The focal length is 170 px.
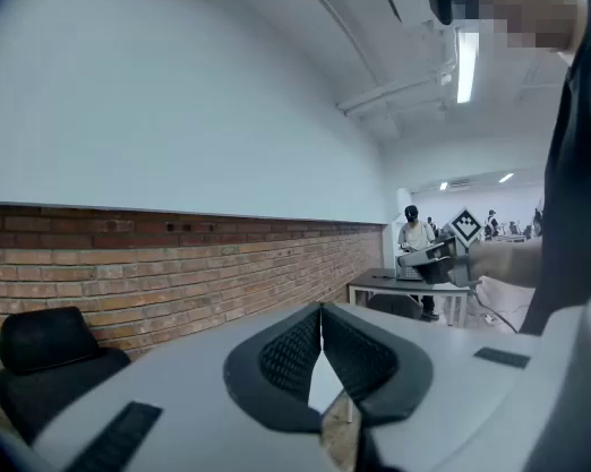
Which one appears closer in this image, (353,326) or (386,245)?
(353,326)

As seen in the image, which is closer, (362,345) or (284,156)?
(362,345)

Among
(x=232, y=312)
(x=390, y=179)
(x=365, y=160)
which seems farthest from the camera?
(x=390, y=179)

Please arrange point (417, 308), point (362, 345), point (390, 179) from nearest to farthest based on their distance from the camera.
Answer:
1. point (362, 345)
2. point (417, 308)
3. point (390, 179)

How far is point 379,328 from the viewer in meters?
0.07

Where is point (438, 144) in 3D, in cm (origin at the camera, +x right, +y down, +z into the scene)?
(273.4, -174.7, 233.6)

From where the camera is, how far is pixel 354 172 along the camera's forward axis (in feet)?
6.14

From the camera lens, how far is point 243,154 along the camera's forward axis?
80.1 centimetres

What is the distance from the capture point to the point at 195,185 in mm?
637

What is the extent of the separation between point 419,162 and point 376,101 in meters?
1.84

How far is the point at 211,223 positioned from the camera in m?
0.83

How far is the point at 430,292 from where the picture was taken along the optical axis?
1.27 metres

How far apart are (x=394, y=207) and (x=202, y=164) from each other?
10.694 ft

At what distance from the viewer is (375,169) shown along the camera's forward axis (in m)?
2.57

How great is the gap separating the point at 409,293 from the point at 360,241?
98.4 centimetres

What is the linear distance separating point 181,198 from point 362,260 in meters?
2.18

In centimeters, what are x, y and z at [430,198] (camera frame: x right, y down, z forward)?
(353.6, -93.9, 359.9)

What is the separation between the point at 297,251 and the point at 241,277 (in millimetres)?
478

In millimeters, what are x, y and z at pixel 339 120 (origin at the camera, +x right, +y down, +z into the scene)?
(478, -1328, 1660)

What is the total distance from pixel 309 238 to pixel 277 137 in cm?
79.8

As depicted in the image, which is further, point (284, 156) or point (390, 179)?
point (390, 179)

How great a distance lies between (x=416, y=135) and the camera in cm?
258.3

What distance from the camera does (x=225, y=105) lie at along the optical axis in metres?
0.71
